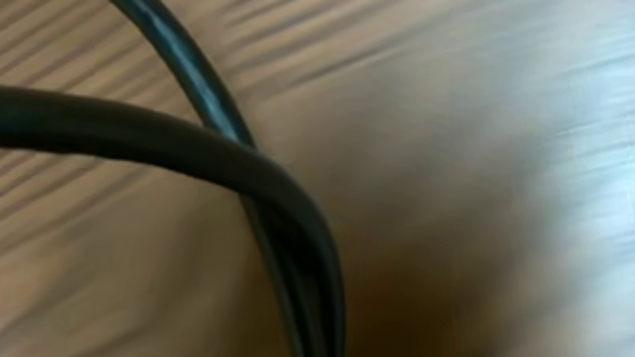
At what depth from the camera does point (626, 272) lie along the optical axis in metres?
0.095

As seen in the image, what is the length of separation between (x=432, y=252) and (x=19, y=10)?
9.9 cm

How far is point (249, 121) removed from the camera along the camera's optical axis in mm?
114

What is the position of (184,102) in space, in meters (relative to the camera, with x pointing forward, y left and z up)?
(0.118, 0.026, 0.015)

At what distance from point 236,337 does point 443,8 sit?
0.071 m

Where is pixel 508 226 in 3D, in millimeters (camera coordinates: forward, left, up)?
(101, -32, -8)

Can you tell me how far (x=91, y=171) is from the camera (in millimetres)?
122

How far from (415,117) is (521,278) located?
3.3 cm

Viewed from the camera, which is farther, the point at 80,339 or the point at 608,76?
the point at 80,339

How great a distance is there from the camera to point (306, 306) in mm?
97

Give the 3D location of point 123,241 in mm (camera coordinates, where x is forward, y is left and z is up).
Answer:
(119, 38, -13)

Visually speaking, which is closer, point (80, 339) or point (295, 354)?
point (295, 354)

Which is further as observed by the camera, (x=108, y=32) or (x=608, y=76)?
(x=108, y=32)

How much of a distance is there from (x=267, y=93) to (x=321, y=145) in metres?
0.014

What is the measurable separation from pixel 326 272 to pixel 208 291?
30 mm

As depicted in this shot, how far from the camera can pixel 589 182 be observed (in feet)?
0.320

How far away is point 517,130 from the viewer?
101 millimetres

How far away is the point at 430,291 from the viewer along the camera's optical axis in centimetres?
10.3

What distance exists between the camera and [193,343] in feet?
0.374

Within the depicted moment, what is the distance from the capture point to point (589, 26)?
99mm

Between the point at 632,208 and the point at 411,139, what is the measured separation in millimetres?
38
